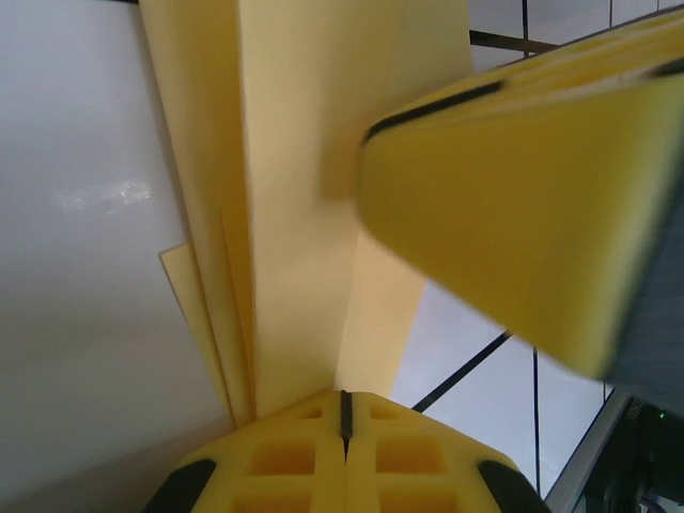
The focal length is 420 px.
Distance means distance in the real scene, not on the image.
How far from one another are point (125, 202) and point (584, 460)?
27.6cm

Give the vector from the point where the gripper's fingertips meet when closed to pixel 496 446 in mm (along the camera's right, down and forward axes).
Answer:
(58, 37, 65)

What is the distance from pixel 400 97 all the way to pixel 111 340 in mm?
66

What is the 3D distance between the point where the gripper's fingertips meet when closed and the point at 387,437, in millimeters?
25

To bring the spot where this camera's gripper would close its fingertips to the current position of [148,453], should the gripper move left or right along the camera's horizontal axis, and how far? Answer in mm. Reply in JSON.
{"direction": "left", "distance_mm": 33}

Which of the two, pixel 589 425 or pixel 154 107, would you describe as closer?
pixel 154 107

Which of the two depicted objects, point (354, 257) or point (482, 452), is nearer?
point (482, 452)

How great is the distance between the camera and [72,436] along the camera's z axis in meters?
0.061

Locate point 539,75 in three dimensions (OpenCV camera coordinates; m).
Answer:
(0.027, -0.025, 0.057)

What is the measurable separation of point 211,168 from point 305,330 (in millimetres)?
35

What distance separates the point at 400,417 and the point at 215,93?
0.063 metres

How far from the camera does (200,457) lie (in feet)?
0.210

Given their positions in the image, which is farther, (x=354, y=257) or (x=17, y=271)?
(x=354, y=257)

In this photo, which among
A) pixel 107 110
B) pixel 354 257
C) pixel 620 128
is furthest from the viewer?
pixel 354 257

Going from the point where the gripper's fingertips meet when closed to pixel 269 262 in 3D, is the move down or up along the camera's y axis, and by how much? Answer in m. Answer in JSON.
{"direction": "up", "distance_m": 0.034}

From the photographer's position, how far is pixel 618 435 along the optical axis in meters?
0.276

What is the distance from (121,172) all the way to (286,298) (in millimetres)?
33

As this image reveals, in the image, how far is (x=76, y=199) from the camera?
58mm

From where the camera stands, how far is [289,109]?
0.065m

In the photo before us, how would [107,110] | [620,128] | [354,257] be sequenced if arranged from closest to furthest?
[620,128] < [107,110] < [354,257]

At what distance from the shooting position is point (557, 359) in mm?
50

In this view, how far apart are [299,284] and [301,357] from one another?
1.6cm

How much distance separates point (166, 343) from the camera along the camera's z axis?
0.226 feet

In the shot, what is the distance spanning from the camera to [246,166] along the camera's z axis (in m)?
0.063

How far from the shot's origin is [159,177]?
0.216ft

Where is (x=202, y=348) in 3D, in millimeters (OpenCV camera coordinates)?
(-24, 16, 73)

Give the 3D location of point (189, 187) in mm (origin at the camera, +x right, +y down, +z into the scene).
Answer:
(-24, -11, 68)
